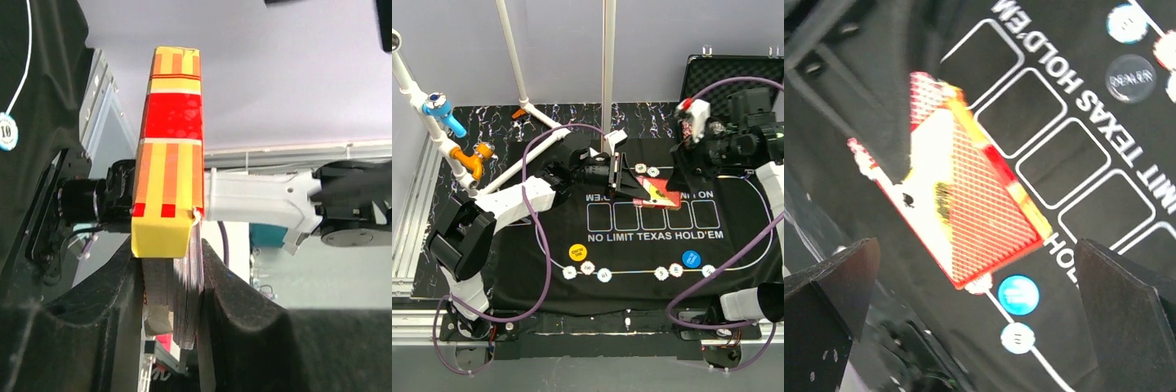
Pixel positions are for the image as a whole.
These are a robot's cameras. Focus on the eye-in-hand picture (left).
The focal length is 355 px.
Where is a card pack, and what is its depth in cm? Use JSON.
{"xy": [167, 147], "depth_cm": 11.5}
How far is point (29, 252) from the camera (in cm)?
41.7
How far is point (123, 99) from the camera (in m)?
0.716
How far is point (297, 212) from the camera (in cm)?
40.8
